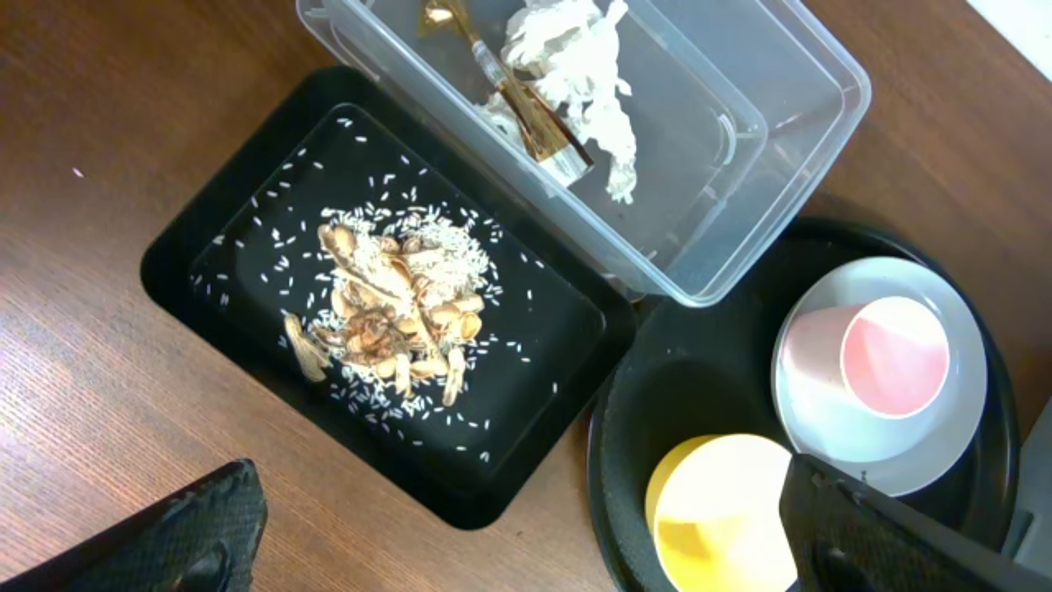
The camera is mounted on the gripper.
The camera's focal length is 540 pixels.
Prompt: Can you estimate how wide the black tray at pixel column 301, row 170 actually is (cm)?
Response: Just about 19.8 centimeters.

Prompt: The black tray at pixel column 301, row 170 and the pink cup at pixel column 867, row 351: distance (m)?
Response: It's about 0.388 meters.

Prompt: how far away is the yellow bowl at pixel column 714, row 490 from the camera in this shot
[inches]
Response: 15.9 inches.

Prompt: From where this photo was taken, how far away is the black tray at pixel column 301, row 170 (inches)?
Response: It's 14.2 inches away.

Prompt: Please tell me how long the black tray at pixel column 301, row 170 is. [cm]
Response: It comes to about 27.9 centimeters.

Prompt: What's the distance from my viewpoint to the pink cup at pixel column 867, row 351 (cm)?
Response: The depth is 33.4 centimeters.

